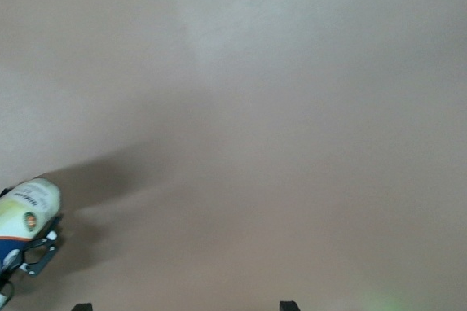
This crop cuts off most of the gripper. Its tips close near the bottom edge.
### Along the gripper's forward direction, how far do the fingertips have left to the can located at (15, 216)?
Still 10.3 in.

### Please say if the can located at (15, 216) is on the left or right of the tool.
Left, as far as I can tell.

